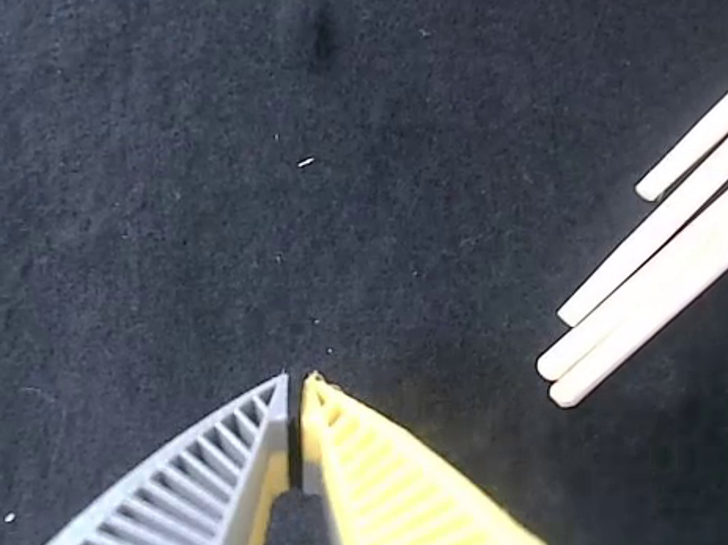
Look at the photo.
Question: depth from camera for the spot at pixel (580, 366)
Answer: 14.5 cm.

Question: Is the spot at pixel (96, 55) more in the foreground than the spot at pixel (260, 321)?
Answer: No.

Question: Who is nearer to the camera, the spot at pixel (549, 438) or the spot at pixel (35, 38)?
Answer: The spot at pixel (549, 438).

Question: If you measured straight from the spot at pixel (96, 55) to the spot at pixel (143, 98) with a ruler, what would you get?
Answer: 2.3 cm.

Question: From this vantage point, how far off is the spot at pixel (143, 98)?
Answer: 19.4 cm.

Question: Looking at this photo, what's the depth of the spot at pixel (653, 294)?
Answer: 14.4 cm.

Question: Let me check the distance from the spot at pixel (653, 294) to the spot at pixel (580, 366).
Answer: 2.0 cm.

